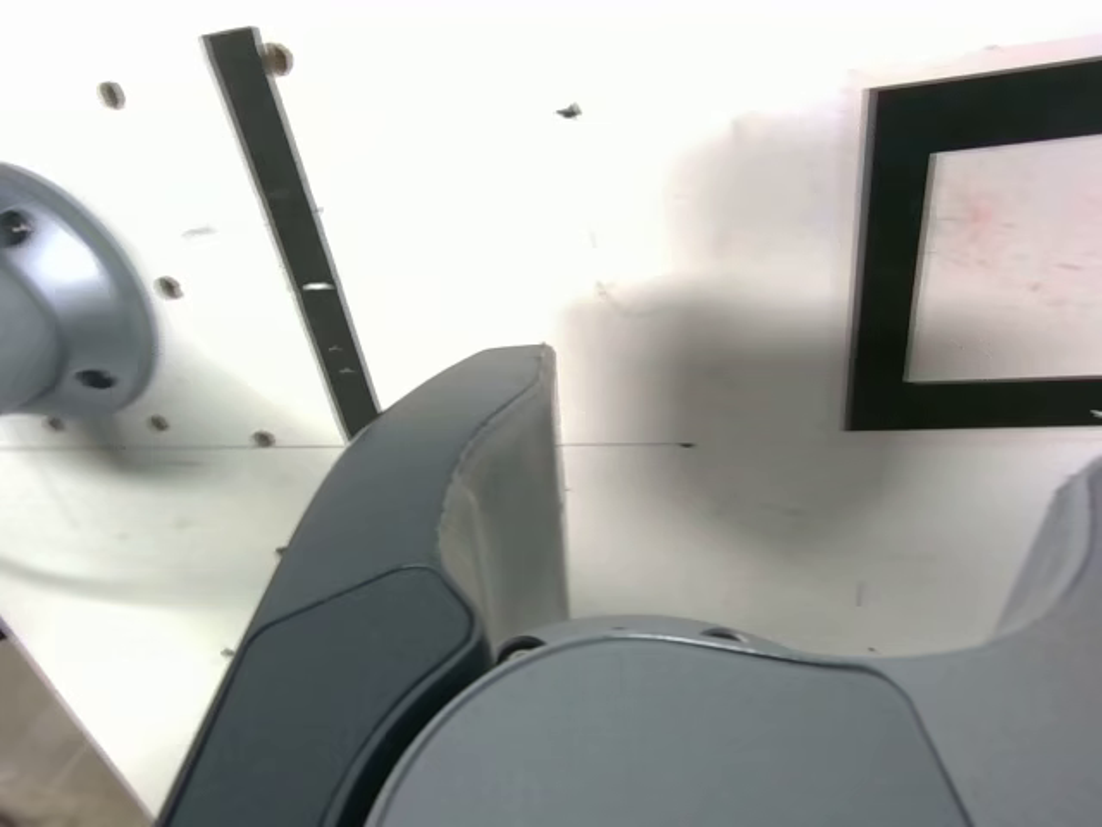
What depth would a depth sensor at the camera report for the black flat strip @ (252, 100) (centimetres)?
approx. 21.1 centimetres
